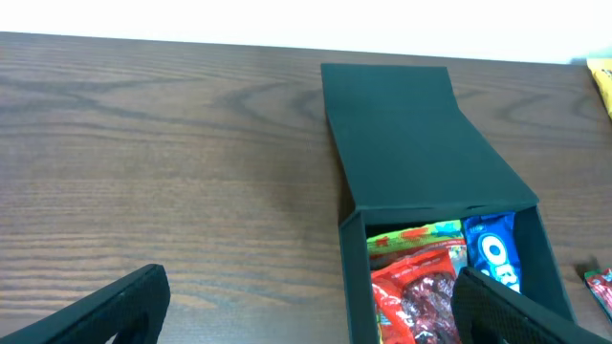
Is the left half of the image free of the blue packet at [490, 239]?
yes
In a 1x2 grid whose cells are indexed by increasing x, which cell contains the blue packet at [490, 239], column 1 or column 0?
column 1
